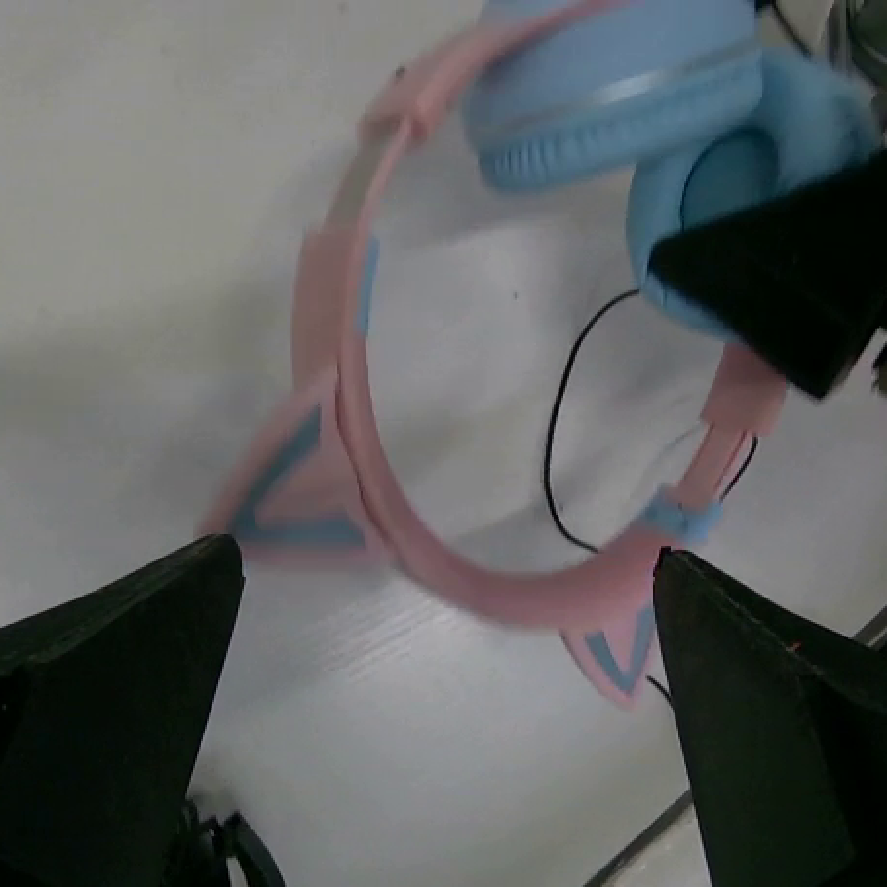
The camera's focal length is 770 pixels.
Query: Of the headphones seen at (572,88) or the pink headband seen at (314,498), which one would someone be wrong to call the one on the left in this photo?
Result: the headphones
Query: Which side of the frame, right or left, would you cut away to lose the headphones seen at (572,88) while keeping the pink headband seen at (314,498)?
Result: right
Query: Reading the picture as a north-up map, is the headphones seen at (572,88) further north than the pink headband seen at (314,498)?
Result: yes
